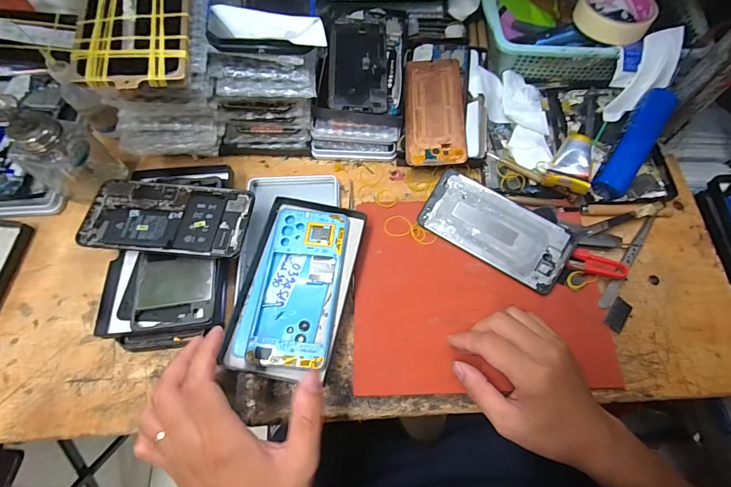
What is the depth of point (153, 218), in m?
0.372
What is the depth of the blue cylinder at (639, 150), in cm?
43.1
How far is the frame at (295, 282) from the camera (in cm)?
36.5
